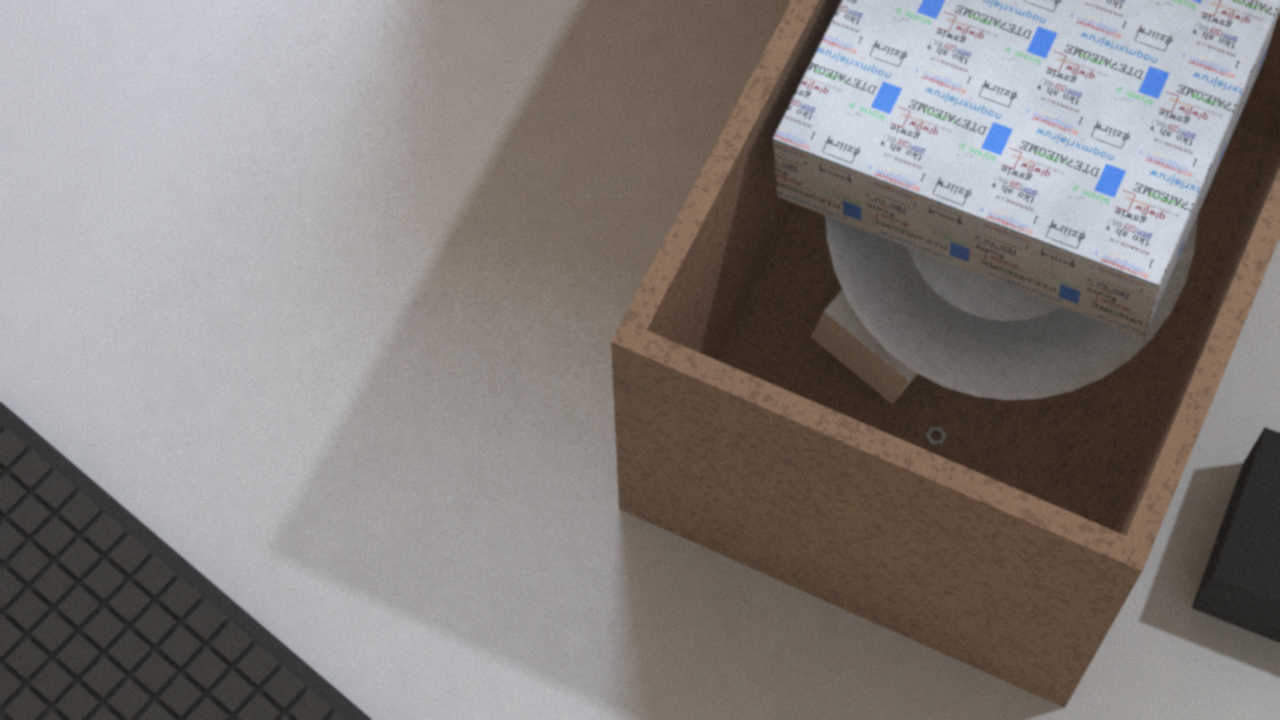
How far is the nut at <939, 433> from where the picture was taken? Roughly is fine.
1.3 m from the camera.
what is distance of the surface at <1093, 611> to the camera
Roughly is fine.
1.1 m from the camera.
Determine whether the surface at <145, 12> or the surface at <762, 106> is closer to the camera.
The surface at <762, 106> is nearer the lens.
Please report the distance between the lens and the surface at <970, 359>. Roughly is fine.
Depth: 1.2 m.
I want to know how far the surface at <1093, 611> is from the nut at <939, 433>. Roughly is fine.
0.2 m or so.
